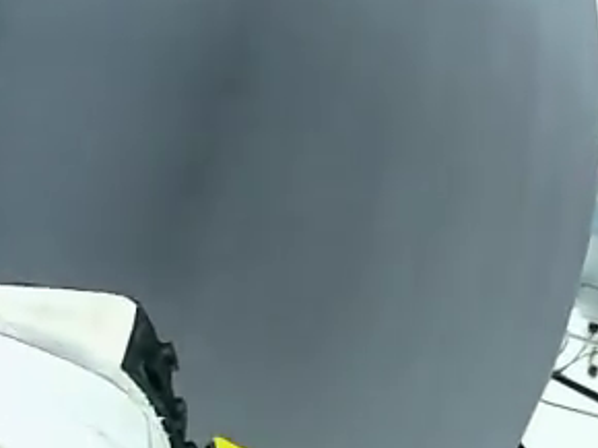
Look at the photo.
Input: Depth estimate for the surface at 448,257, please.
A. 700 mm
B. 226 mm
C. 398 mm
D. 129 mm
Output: C
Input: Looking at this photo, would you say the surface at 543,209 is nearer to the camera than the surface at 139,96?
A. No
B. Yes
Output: A
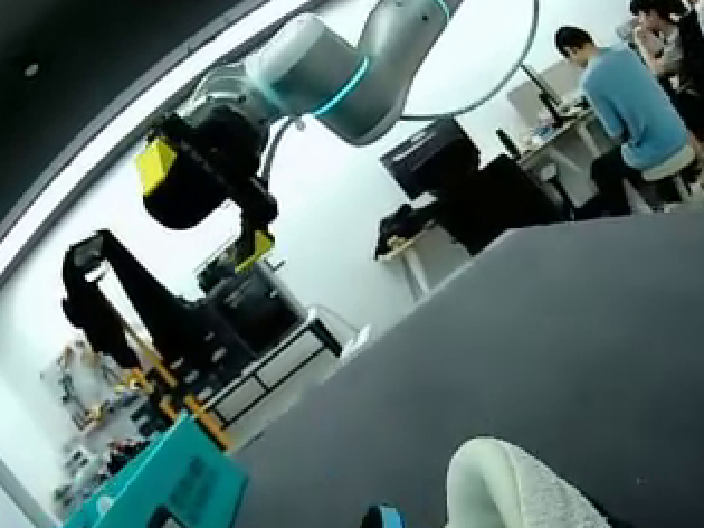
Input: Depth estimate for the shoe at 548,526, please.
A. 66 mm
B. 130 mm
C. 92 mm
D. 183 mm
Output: C
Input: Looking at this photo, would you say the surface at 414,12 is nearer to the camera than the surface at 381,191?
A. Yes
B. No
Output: A
